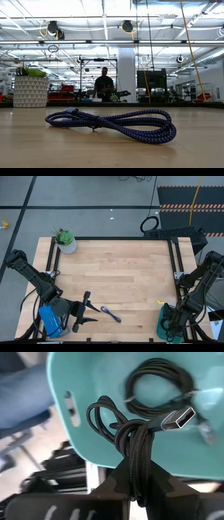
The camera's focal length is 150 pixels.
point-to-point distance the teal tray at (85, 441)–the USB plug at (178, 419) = 5.4 inches
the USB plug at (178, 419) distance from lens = 3.0 inches
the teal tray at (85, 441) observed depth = 7.7 inches
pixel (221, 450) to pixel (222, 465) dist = 0.8 inches
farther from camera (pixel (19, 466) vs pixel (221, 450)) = Pixel (19, 466)
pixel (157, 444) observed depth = 7.6 inches
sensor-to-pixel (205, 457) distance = 6.3 inches
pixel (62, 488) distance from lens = 14.9 inches
